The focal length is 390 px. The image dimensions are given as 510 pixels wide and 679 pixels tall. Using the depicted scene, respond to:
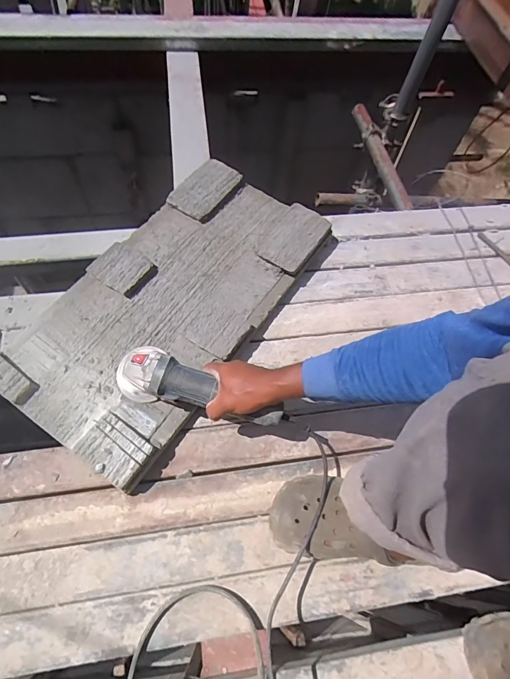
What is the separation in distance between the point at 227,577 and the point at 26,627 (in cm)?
29.3

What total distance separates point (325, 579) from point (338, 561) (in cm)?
3.4

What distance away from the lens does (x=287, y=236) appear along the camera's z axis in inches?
33.89

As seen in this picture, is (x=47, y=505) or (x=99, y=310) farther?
(x=99, y=310)

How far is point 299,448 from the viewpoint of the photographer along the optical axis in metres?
0.696

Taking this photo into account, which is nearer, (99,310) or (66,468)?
(66,468)

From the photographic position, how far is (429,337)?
458 mm

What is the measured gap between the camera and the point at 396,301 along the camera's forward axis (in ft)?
2.873

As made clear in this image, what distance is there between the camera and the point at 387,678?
55.2 centimetres

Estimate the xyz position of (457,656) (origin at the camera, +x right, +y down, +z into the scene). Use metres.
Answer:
(0.301, 0.473, 0.574)

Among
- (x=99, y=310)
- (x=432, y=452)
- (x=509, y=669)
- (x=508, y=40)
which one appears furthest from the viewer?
(x=508, y=40)

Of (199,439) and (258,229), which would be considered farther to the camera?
(258,229)

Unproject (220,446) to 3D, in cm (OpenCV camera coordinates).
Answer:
(-6.0, 19.0, 67.9)

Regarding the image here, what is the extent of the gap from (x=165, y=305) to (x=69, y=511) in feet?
1.324

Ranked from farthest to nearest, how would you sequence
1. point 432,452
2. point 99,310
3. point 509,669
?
point 99,310 → point 509,669 → point 432,452

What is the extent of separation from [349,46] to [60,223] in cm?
156.1

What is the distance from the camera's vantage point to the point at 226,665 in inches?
22.52

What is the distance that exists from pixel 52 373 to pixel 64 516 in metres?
0.245

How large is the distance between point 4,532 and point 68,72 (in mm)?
1718

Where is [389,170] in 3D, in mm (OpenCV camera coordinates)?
(427, -538, 1286)

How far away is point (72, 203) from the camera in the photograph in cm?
200.6

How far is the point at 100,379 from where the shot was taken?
0.689m

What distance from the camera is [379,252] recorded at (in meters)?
0.942
